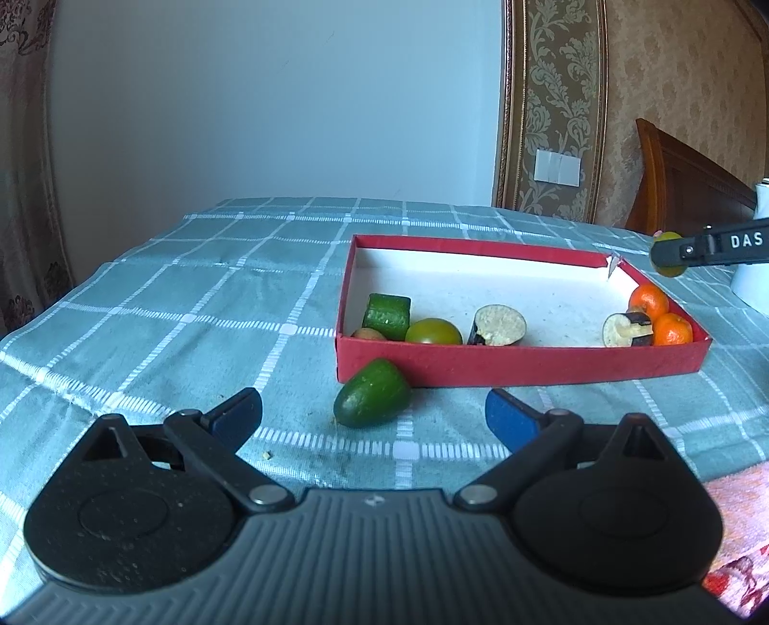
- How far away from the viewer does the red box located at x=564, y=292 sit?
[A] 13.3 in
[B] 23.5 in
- [A]
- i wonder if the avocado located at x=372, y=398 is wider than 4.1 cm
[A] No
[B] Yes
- [A]
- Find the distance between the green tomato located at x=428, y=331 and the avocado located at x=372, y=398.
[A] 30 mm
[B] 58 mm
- [B]
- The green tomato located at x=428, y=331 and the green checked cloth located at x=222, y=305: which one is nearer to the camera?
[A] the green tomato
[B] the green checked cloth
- [A]
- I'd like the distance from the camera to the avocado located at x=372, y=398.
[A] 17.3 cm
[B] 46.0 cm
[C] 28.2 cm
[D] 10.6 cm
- [A]
